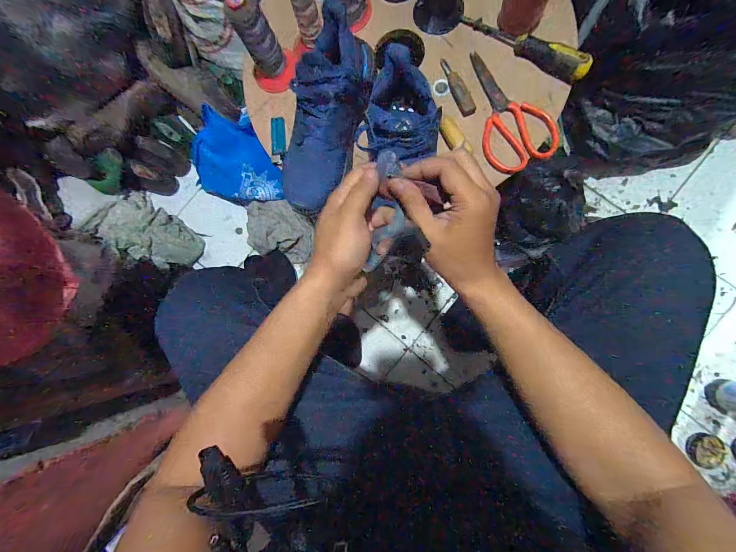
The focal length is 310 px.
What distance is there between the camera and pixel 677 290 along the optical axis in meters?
0.35

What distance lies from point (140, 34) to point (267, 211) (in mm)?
486

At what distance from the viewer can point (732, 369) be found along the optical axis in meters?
0.71

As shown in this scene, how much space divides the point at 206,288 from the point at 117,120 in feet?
1.52

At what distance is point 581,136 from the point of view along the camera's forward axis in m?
0.72

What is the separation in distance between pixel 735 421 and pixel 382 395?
0.87m

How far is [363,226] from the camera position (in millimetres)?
293

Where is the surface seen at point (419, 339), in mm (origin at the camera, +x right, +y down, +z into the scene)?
(133, 163, 812)

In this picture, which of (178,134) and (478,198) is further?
(178,134)

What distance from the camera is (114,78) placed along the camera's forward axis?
744 millimetres

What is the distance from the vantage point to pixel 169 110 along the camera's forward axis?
0.86 m

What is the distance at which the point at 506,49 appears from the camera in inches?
19.57

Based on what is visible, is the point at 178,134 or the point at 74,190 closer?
the point at 74,190

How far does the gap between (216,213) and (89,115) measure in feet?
1.13

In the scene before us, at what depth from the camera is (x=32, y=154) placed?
65.4 centimetres

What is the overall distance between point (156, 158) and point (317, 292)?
865 mm

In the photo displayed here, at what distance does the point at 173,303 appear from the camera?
0.82 metres

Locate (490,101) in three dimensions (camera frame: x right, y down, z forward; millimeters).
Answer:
(192, -274, 495)

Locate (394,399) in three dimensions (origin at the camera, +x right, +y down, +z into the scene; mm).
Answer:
(34, 157, 400)

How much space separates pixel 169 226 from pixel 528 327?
2.983 feet

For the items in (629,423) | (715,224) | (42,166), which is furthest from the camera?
(715,224)

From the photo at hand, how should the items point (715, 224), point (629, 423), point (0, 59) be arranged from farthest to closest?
point (715, 224) > point (0, 59) > point (629, 423)

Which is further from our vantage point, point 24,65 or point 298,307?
point 24,65
